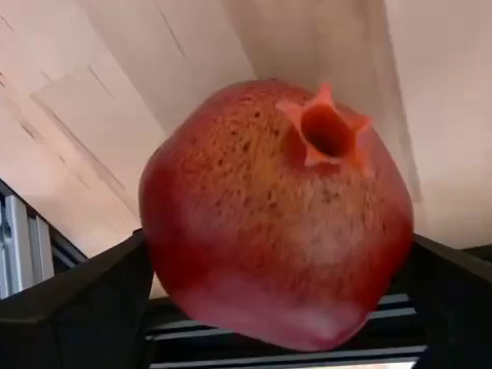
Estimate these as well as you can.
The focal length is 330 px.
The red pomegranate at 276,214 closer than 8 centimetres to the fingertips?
Yep.
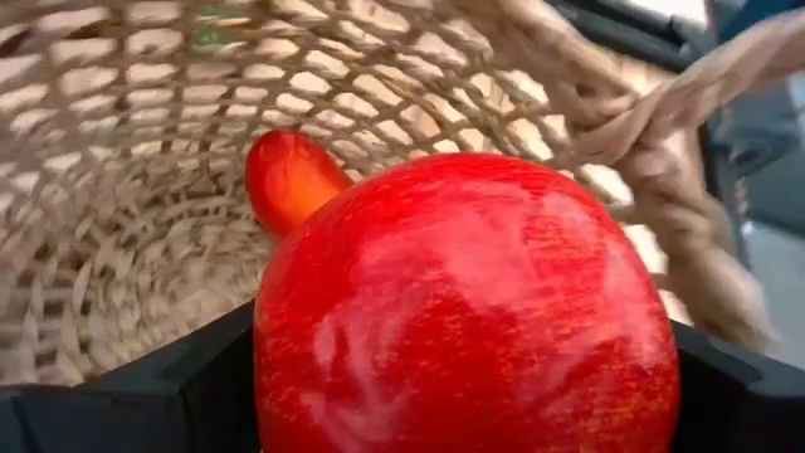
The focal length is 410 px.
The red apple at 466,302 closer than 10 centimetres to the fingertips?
Yep.
